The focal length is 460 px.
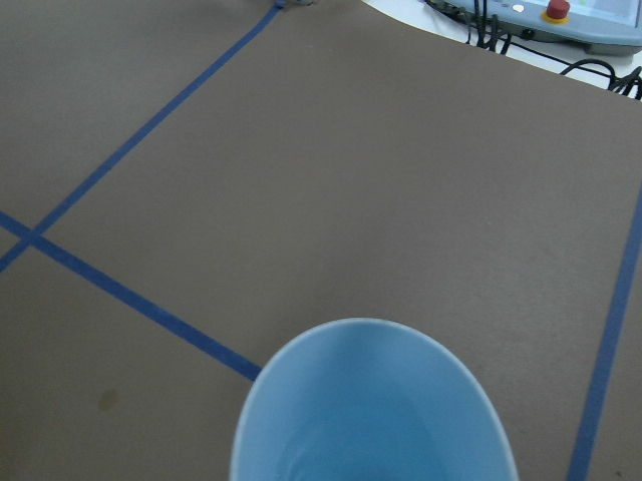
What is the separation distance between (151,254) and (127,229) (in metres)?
0.031

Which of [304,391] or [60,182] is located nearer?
[304,391]

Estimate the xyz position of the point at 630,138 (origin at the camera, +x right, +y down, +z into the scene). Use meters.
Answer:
(0.273, -0.088, 0.406)

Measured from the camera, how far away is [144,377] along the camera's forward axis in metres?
0.293

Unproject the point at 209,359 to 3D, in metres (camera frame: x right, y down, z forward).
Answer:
(-0.072, 0.078, 0.299)

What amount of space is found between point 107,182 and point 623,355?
39.9 cm

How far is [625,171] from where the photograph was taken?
1.264 ft

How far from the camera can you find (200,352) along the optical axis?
0.302 meters

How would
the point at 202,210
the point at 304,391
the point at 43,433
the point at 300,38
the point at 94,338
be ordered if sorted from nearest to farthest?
the point at 304,391
the point at 43,433
the point at 94,338
the point at 202,210
the point at 300,38

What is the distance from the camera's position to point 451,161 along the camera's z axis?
0.392 meters

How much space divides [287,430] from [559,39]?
2.202ft

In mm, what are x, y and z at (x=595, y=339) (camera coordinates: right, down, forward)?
(181, 67, 305)

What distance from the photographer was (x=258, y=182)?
379mm

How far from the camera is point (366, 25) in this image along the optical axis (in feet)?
1.639

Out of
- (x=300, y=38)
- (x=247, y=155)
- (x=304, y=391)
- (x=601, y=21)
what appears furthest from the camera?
(x=601, y=21)

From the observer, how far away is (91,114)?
425mm

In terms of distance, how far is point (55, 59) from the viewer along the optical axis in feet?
1.543

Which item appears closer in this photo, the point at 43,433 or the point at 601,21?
the point at 43,433

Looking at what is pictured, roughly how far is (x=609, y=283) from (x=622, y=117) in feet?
0.601

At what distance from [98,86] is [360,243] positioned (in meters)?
0.303

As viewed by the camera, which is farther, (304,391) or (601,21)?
(601,21)

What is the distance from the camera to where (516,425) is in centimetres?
27.6

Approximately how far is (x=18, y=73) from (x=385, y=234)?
0.400 m
